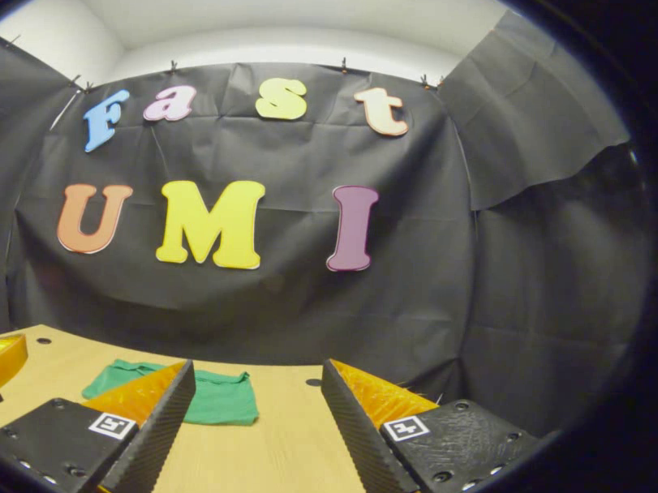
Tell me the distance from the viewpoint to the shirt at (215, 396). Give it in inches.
~18.2 in
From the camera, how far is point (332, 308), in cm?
~80.3 cm
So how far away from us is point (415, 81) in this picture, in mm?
~962 mm
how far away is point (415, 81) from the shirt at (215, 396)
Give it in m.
~1.560 m
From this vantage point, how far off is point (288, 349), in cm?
~77.9 cm
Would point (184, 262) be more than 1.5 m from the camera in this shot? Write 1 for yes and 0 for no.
0
